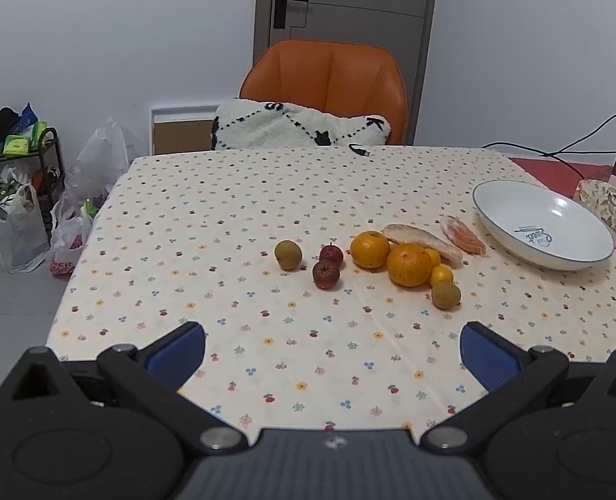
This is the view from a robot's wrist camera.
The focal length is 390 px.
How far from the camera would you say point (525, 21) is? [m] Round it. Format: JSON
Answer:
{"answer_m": 1.05}
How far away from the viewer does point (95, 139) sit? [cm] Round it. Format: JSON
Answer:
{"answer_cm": 139}
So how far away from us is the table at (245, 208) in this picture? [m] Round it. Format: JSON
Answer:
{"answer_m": 0.47}
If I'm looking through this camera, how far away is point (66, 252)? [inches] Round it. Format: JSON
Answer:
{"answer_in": 51}
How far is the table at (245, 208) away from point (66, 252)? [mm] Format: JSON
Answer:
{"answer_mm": 1215}
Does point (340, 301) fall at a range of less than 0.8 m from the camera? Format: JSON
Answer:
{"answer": true}
